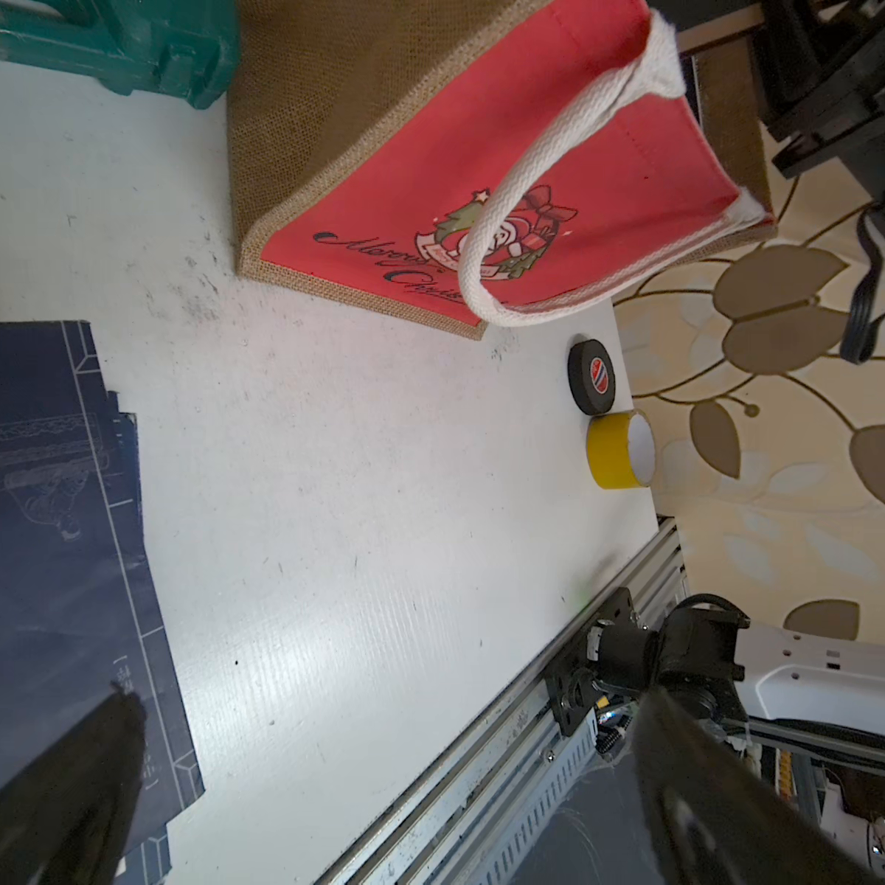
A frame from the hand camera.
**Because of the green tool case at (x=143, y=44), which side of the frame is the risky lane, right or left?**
left

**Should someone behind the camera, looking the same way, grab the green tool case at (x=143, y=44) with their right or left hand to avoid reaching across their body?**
left

